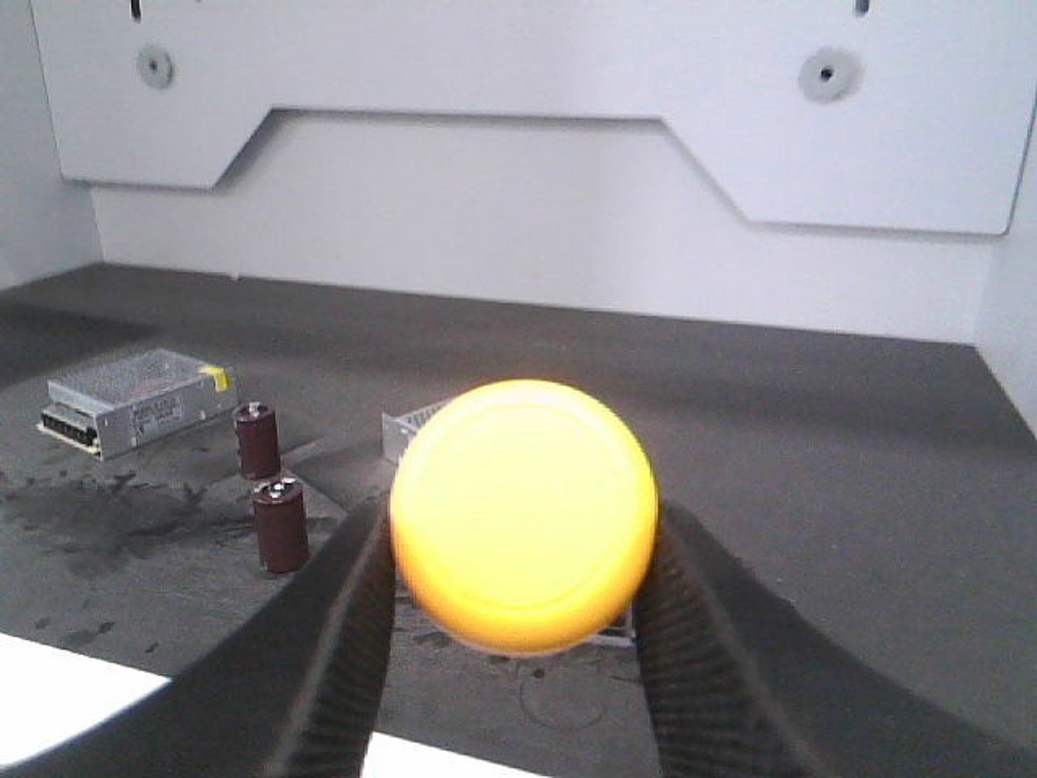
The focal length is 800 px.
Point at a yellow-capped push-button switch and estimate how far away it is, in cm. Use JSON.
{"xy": [524, 506], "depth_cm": 11.3}
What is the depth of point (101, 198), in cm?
121.8
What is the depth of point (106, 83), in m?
1.117
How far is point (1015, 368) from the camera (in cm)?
76.8
